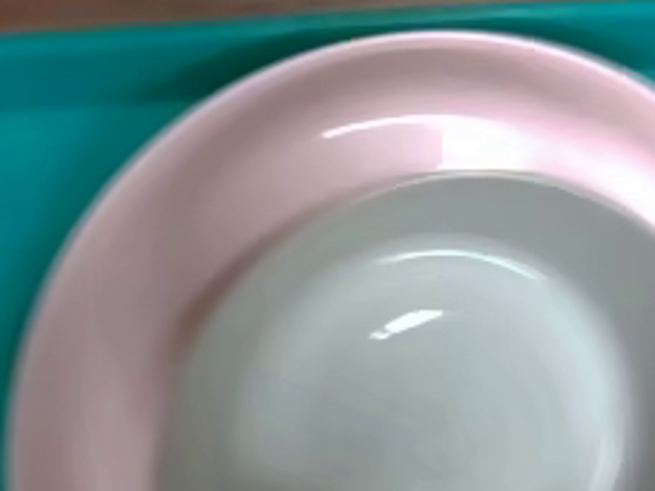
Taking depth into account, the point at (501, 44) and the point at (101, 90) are eighty-eight millimetres apart.
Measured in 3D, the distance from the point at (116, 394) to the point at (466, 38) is one hundred seven millimetres.
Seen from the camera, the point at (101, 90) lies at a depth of two hundred sixteen millimetres.
